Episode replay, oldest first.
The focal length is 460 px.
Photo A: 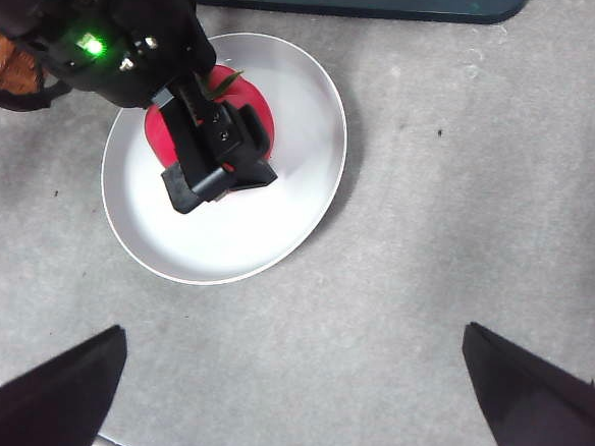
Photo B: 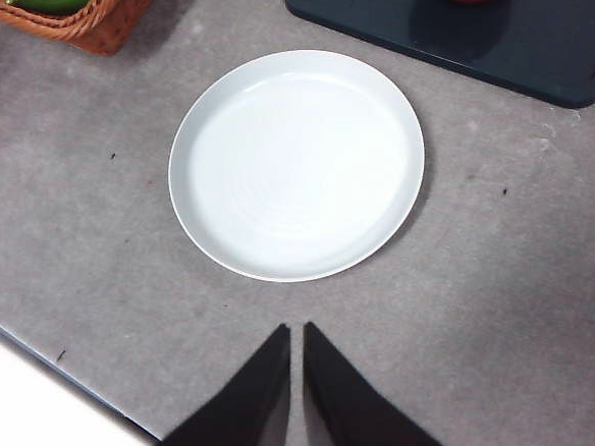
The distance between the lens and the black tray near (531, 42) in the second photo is 13.9 inches.
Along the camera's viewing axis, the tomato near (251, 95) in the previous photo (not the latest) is 10.5 inches out.
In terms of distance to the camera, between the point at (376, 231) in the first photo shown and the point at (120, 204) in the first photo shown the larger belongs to the point at (120, 204) in the first photo shown.
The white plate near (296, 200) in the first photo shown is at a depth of 12.2 inches.
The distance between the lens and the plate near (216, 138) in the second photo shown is 14.4 inches.
